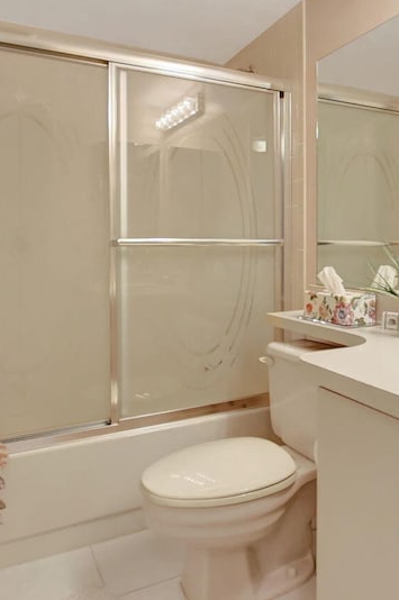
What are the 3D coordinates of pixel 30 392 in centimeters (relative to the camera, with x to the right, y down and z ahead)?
(-63, 35, 193)

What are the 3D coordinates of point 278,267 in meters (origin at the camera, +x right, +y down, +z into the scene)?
(0.38, -0.16, 2.25)

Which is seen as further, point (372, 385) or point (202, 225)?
point (202, 225)

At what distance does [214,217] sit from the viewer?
2.17 m

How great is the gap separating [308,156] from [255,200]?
324mm

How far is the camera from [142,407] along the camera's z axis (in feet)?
6.75

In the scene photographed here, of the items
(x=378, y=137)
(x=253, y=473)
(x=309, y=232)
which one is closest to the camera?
(x=253, y=473)

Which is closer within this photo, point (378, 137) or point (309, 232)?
point (378, 137)

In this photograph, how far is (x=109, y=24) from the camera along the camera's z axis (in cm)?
224

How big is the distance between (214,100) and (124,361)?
3.94ft

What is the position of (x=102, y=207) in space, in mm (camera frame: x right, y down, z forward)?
(-375, -374, 1955)

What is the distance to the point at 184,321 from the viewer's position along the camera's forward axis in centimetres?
214

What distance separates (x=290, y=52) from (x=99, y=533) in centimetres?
218

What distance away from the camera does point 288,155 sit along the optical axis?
2178 mm

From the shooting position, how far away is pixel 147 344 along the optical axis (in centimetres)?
208

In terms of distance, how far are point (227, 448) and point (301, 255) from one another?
37.1 inches

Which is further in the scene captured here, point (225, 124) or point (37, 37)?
point (225, 124)

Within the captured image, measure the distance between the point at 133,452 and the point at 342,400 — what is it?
1191mm

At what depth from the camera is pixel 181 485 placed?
54.5 inches

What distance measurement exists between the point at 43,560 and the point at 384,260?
1.64 metres

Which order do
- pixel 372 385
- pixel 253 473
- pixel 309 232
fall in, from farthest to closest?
pixel 309 232 > pixel 253 473 > pixel 372 385

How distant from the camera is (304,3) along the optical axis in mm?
1980

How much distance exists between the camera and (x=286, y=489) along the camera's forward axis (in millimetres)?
1426
